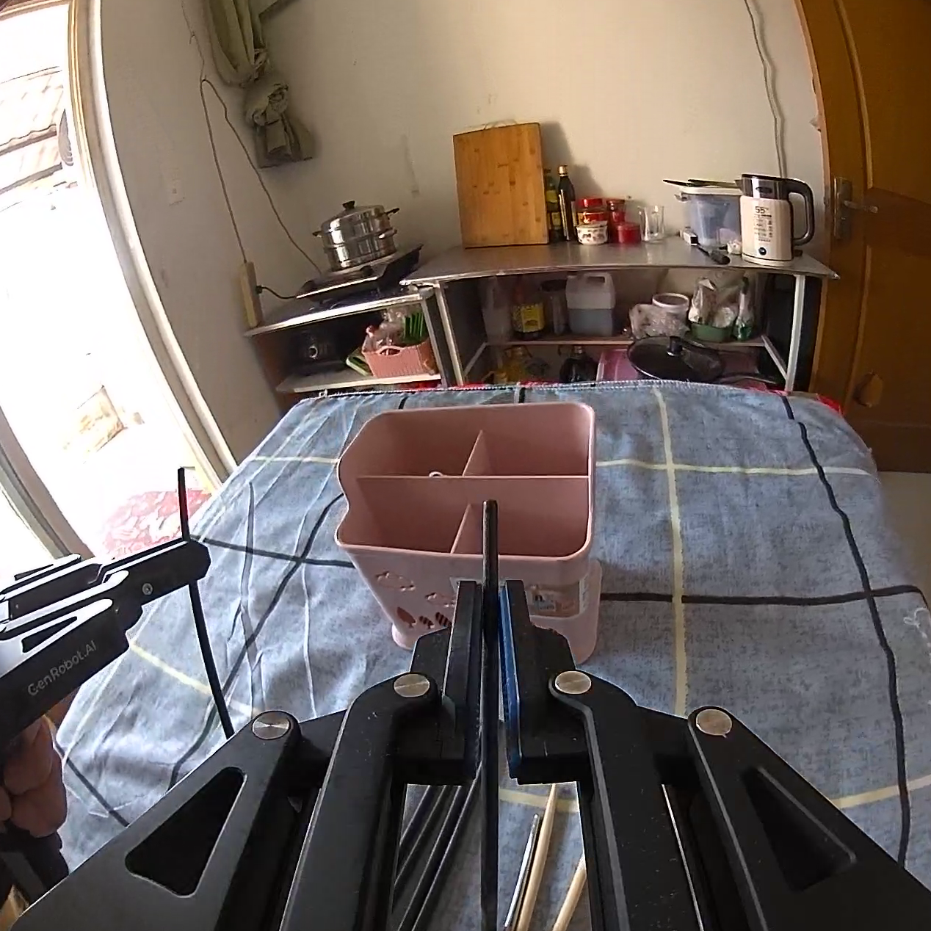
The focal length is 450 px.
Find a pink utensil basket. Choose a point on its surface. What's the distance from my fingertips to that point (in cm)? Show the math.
Where the fingertips would meet: pixel (489, 606), depth: about 12.9 cm
Pink utensil basket: pixel (437, 497), depth: about 27.2 cm
Forward = object depth - fingertip depth = 27.2 - 12.9 = 14.3 cm
Right of the fingertips: about -3.0 cm
Down from the fingertips: about -2.7 cm
Distance = sqrt(forward^2 + right^2 + down^2) = sqrt(14.3^2 + (-3.0)^2 + (-2.7)^2) = 14.9 cm
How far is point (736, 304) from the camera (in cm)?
125.3
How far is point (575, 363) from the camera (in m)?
1.599
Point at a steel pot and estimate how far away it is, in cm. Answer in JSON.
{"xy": [360, 236], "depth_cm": 126.6}
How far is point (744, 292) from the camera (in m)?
1.211
